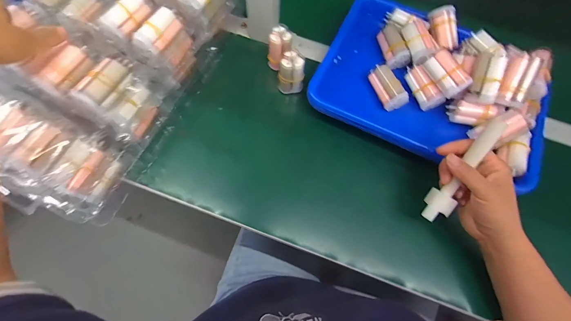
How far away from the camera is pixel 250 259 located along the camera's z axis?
520mm

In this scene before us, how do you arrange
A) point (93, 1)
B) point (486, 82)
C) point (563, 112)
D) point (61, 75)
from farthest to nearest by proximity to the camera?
point (563, 112), point (93, 1), point (486, 82), point (61, 75)

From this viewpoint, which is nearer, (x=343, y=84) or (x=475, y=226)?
(x=475, y=226)

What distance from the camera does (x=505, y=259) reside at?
30.1cm

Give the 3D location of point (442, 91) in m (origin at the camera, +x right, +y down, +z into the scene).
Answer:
(0.222, -0.097, 0.389)

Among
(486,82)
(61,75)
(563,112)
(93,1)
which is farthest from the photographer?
(563,112)

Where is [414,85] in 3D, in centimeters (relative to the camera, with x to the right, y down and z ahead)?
(19.6, -11.5, 41.9)

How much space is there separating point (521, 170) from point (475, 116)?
0.092 metres

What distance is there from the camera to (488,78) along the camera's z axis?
365 mm

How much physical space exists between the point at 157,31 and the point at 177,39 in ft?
0.146

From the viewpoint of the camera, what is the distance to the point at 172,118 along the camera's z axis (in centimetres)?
40.3

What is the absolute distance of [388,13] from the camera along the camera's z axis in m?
0.462

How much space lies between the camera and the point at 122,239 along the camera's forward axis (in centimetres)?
83.1

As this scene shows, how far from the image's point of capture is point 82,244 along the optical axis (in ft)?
2.454

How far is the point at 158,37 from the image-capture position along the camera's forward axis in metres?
0.345

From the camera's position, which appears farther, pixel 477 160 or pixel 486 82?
pixel 486 82

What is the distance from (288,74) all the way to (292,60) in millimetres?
20

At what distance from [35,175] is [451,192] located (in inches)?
19.08

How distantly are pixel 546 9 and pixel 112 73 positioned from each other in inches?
39.83

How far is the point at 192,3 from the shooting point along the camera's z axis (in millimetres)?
376

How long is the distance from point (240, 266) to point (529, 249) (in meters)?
0.417

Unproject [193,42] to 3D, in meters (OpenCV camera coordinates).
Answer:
(-0.138, -0.178, 0.413)

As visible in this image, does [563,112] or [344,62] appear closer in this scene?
[344,62]
